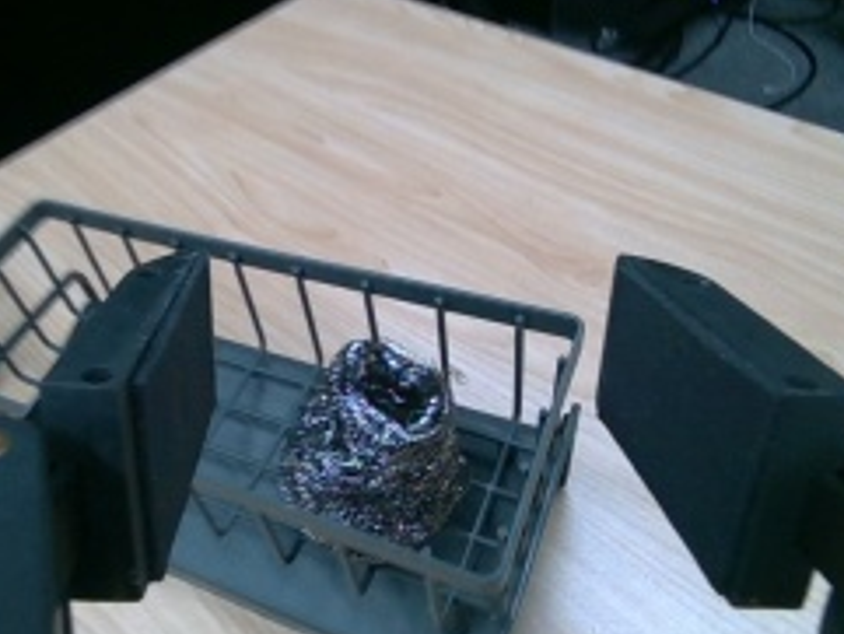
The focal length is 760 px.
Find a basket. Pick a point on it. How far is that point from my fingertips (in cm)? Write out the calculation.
Where the fingertips would meet: at (405, 327), depth: about 11.2 cm
Basket: at (411, 607), depth: about 26.3 cm
Forward = object depth - fingertip depth = 26.3 - 11.2 = 15.1 cm
Right of the fingertips: about 1.4 cm
Down from the fingertips: about 10.6 cm
Distance = sqrt(forward^2 + right^2 + down^2) = sqrt(15.1^2 + 1.4^2 + 10.6^2) = 18.5 cm
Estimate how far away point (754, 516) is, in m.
0.074
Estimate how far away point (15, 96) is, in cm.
94.2
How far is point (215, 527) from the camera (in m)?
0.297
